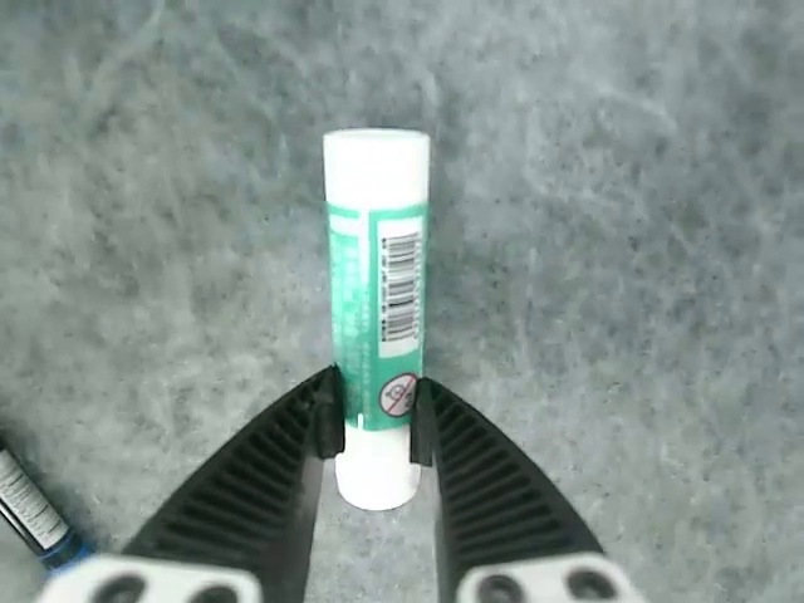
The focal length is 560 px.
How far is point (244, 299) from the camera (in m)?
0.127
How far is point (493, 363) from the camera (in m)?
0.135
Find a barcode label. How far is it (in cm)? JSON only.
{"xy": [400, 235], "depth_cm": 10.2}
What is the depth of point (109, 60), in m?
0.110
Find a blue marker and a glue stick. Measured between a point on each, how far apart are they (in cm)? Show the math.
Blue marker: at (27, 509), depth: about 14.3 cm
Glue stick: at (374, 168), depth: about 9.6 cm
Offset across the image: about 11.9 cm
Depth offset = 14.3 - 9.6 = 4.7 cm
Straight-line distance = sqrt(offset across the image^2 + depth offset^2) = sqrt(11.9^2 + 4.7^2) = 12.8 cm
